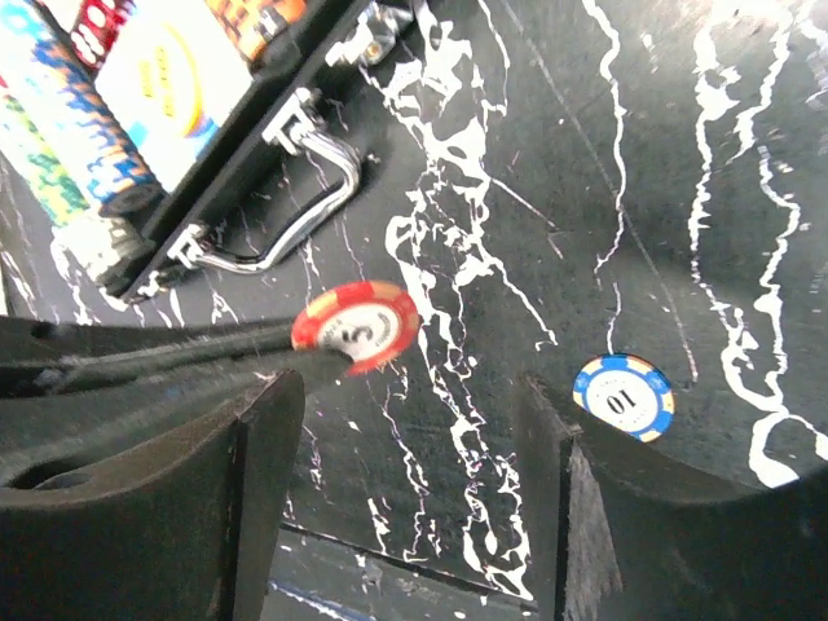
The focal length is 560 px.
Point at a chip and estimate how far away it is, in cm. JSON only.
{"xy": [361, 320], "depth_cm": 17.0}
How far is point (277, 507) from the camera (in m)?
0.127
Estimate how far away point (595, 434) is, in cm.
9.7
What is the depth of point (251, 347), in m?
0.166
